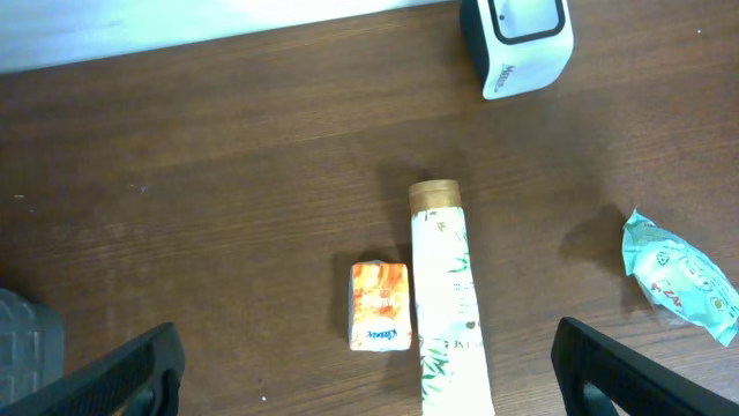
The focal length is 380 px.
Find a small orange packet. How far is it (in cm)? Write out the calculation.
Pixel: (381, 331)
Opposite edges: (380, 262), (380, 350)
Size in pixels = 350 - 262 = 88 px
Actual size ≈ 7.7 cm
Distance = focal length * actual size / size in pixels = 380 * 7.7 / 88 = 33.2 cm
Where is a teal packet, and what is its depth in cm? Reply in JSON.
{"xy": [684, 282], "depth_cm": 31.0}
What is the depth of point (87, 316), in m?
0.356
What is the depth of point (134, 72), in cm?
42.5
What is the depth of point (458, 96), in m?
0.422
